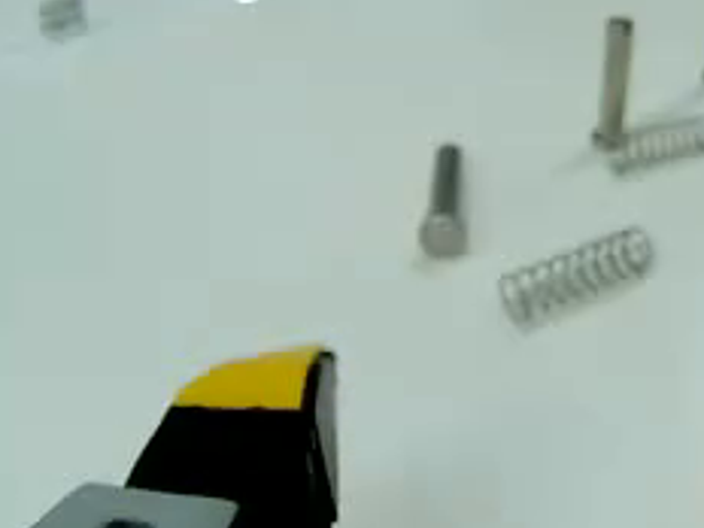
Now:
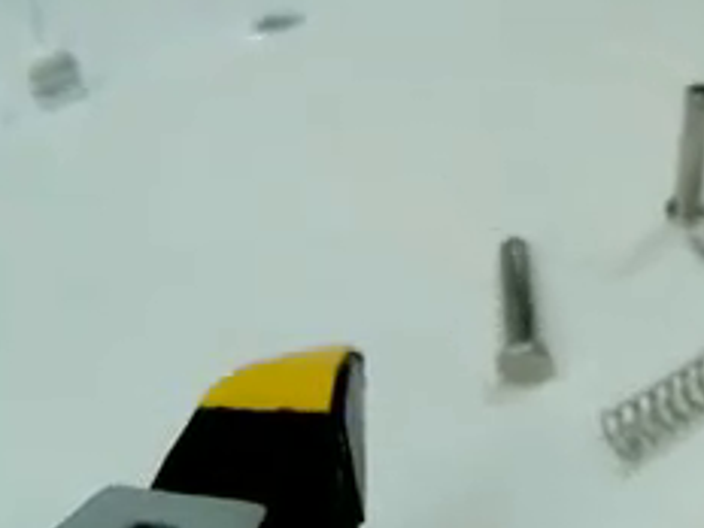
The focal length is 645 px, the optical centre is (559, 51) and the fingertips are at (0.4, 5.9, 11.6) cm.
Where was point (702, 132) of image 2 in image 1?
[623, 64]
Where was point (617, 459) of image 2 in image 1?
[512, 321]
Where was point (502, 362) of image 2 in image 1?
[423, 233]
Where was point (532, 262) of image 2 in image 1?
[461, 164]
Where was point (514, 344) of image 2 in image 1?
[434, 215]
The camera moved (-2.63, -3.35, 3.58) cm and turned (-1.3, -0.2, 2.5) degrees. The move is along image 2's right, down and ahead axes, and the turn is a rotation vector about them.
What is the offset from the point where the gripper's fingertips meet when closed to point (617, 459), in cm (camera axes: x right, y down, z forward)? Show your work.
In image 1: (512, 321)
Lens distortion: too large to triangulate
Depth ≈ 15.4 cm
Right of the camera ≈ 1.6 cm
Down from the camera ≈ 11.4 cm
Offset = (right, down, depth) - fingertips = (1.6, 11.4, 15.4) - (0.4, 5.9, 11.6) = (1.2, 5.5, 3.8) cm
Between the fingers? no
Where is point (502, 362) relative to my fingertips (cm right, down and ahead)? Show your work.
In image 1: (423, 233)
Lens distortion: too large to triangulate
Depth ≈ 16.9 cm
Right of the camera ≈ -1.6 cm
Down from the camera ≈ 8.9 cm
Offset = (right, down, depth) - fingertips = (-1.6, 8.9, 16.9) - (0.4, 5.9, 11.6) = (-2.0, 3.0, 5.3) cm
Between the fingers? no
